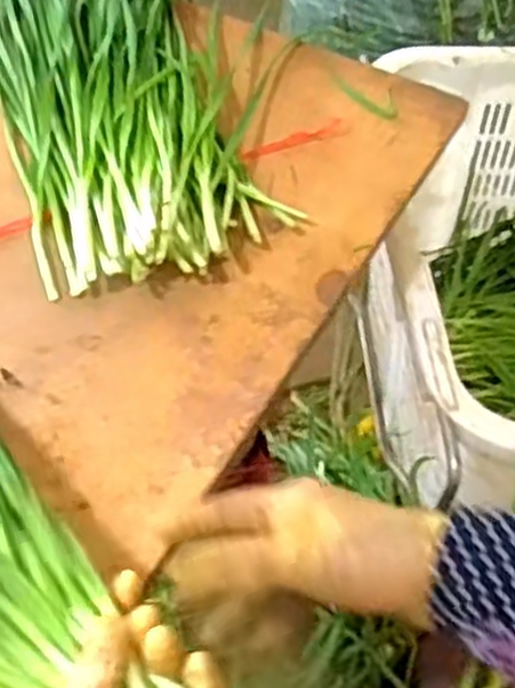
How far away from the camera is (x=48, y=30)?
0.719 m

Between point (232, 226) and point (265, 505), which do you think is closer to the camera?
point (265, 505)

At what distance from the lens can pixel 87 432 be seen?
53.0 centimetres

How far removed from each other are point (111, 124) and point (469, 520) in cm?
40.3

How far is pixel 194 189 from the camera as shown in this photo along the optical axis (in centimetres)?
61.9

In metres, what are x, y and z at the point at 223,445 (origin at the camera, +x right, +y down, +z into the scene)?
(-0.020, 0.059, 0.525)

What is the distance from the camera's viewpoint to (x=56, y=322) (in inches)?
22.77

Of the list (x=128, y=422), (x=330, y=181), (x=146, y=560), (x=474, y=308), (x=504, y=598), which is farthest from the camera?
(x=474, y=308)

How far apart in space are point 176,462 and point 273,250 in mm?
180

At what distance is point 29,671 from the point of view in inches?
14.77

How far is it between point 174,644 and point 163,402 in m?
0.209

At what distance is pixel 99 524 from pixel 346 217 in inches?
11.28

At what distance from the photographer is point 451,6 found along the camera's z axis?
128.2cm

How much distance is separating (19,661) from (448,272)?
0.773 meters

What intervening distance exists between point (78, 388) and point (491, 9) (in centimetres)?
99.2

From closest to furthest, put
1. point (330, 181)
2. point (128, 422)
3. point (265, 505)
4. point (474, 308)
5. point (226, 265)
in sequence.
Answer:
point (265, 505), point (128, 422), point (226, 265), point (330, 181), point (474, 308)

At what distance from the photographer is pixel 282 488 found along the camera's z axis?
1.347ft

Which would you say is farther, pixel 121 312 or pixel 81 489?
pixel 121 312

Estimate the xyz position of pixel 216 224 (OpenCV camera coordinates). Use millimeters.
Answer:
(-28, -82, 601)

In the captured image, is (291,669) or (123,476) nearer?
(123,476)

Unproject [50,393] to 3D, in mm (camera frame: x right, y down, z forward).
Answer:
(-127, 30, 545)

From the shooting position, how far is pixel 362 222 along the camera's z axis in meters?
0.640

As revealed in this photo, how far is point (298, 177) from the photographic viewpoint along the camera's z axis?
0.672m
